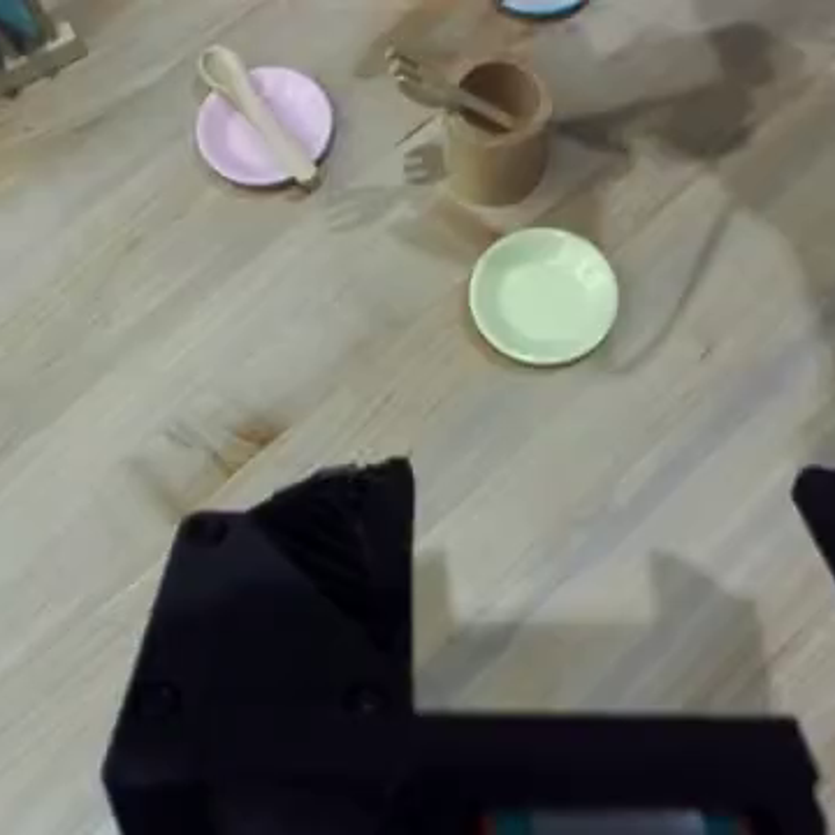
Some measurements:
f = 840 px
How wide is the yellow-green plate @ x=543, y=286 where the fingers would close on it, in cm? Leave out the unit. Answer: 8
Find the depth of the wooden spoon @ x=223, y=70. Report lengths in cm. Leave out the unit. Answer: 50
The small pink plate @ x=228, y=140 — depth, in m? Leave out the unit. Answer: 0.50
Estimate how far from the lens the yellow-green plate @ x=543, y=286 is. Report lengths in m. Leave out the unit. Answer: 0.46
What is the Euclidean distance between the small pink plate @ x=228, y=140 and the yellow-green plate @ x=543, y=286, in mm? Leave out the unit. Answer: 204
